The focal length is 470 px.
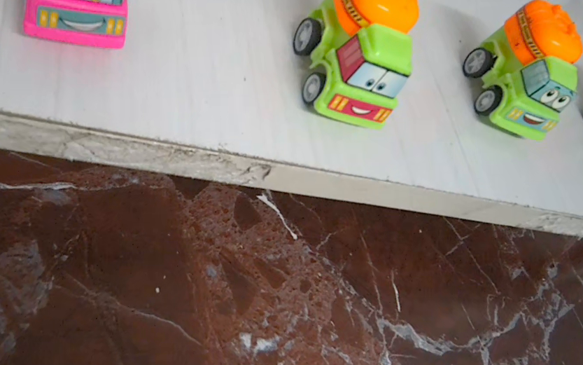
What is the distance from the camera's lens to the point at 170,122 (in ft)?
0.46

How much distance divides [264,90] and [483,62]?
12.5cm

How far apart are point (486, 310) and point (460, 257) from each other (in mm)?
29

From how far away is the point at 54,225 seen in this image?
16.9 centimetres

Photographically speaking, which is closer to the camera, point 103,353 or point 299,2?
point 103,353

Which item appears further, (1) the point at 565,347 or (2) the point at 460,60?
(1) the point at 565,347

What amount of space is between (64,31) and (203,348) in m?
0.12

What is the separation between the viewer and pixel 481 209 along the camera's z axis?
0.22 meters

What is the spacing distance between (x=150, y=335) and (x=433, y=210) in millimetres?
125

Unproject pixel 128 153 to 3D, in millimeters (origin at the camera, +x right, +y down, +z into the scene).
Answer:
(-50, -8, 136)

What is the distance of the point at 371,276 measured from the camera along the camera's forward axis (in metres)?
0.26

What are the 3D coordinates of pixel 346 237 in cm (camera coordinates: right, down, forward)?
(2.5, 2.7, 25.9)

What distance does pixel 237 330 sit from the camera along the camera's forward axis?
0.647 feet

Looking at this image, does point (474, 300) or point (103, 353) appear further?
point (474, 300)

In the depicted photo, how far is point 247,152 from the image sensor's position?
0.505 ft

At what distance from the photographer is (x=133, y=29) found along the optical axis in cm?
15.0

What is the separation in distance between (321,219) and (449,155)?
6.6 cm

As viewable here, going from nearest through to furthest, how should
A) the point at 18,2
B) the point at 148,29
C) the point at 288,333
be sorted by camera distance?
the point at 18,2 → the point at 148,29 → the point at 288,333

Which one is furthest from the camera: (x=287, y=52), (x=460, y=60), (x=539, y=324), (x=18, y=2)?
(x=539, y=324)

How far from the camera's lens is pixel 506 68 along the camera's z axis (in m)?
0.25

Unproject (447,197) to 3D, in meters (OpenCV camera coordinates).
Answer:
(0.057, 0.006, 0.209)

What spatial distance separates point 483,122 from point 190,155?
0.501 feet

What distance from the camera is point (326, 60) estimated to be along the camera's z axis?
17.6 centimetres
